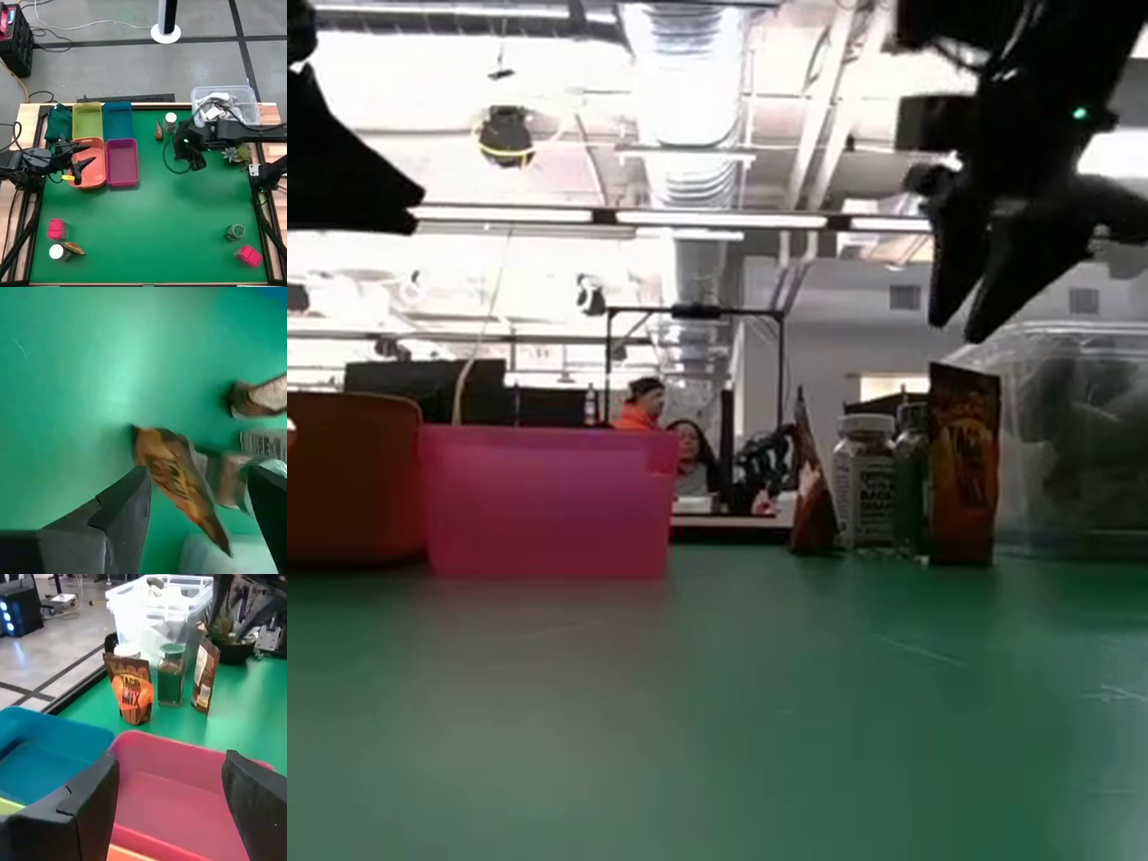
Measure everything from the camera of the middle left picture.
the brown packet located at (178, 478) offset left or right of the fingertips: left 1.2 cm
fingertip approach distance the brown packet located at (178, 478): 5.1 cm
